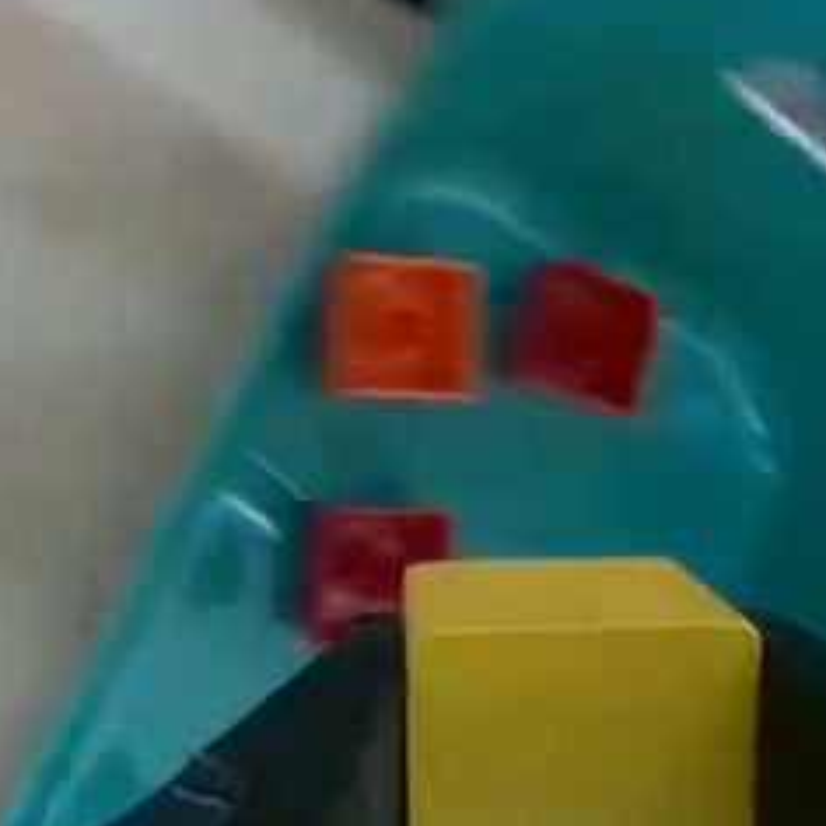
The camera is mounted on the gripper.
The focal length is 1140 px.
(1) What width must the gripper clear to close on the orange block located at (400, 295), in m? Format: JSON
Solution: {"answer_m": 0.035}
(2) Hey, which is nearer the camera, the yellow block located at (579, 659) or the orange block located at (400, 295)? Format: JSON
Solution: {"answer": "yellow block"}
